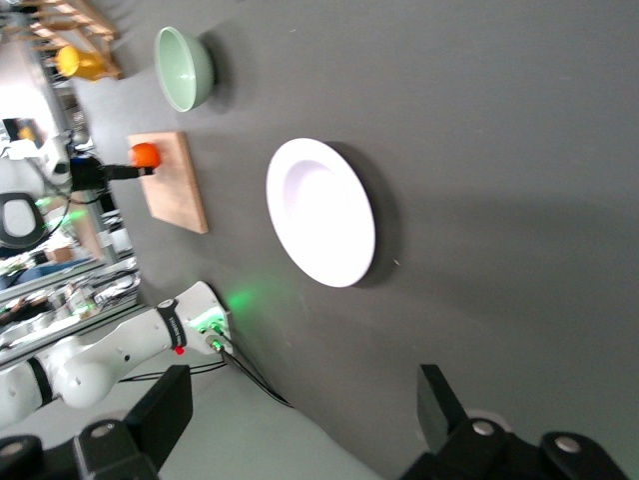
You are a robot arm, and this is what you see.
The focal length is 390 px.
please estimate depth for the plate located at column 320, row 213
578 millimeters.
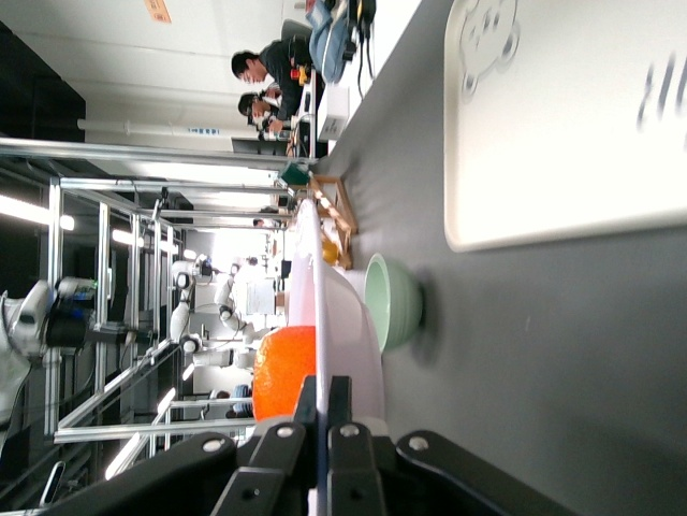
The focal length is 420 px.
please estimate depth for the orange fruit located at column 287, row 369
223 millimeters.
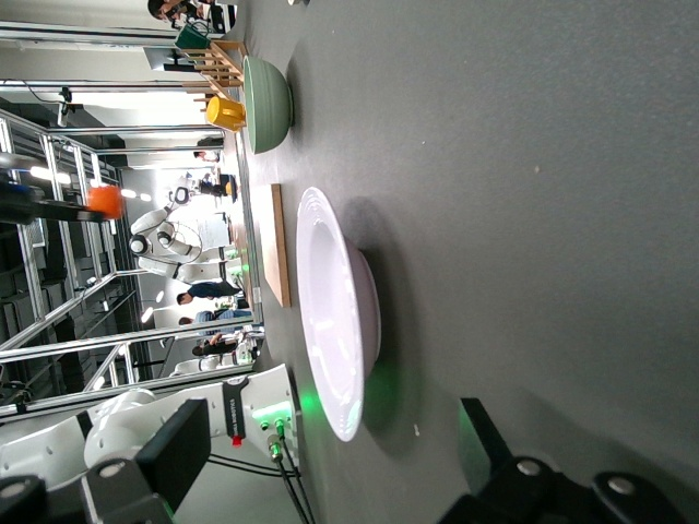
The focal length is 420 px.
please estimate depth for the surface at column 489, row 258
184 millimeters.
